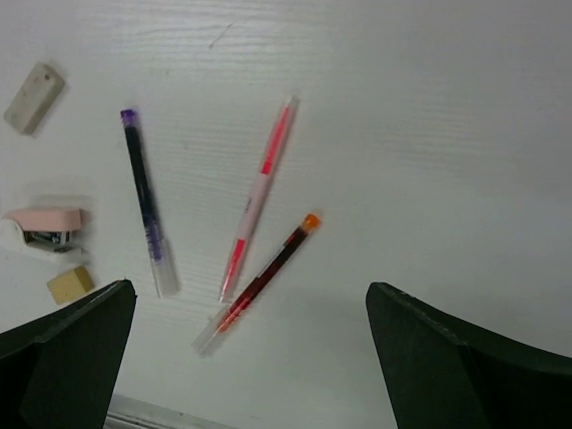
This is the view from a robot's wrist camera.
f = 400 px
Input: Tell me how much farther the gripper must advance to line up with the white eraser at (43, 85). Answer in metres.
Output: 0.187 metres.
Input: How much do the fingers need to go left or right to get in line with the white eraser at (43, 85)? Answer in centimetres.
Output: Left by 15.1 centimetres.
